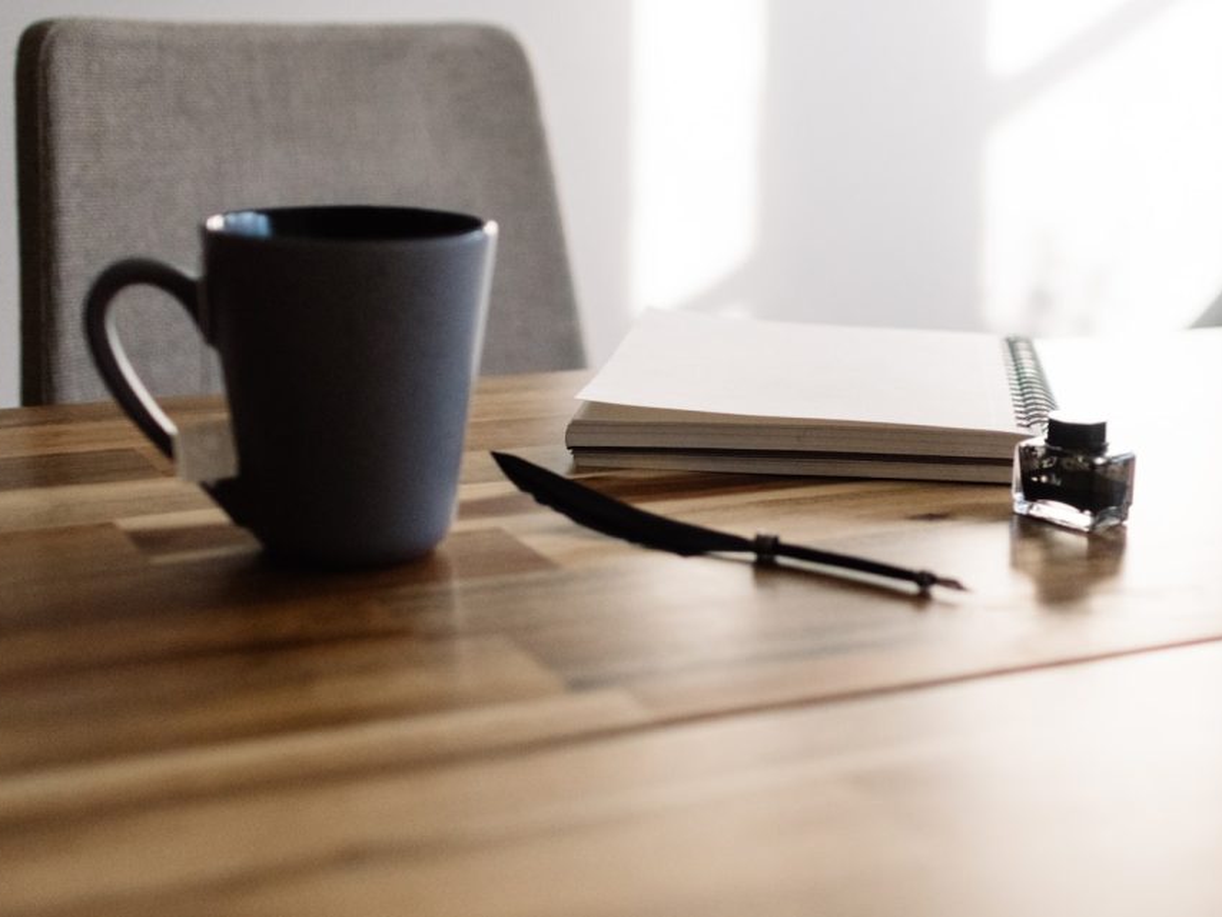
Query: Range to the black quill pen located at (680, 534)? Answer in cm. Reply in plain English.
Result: The depth at the black quill pen located at (680, 534) is 77.2 cm.
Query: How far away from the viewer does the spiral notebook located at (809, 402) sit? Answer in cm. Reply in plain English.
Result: The spiral notebook located at (809, 402) lies at roughly 87.7 cm from the camera.
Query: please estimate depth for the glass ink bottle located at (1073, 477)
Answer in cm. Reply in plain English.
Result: Along the camera's viewing axis, the glass ink bottle located at (1073, 477) is 79.4 cm out.
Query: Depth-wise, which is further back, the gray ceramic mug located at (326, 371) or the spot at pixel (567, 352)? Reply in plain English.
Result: Of the gray ceramic mug located at (326, 371) and the spot at pixel (567, 352), the one farther from the camera is the spot at pixel (567, 352).
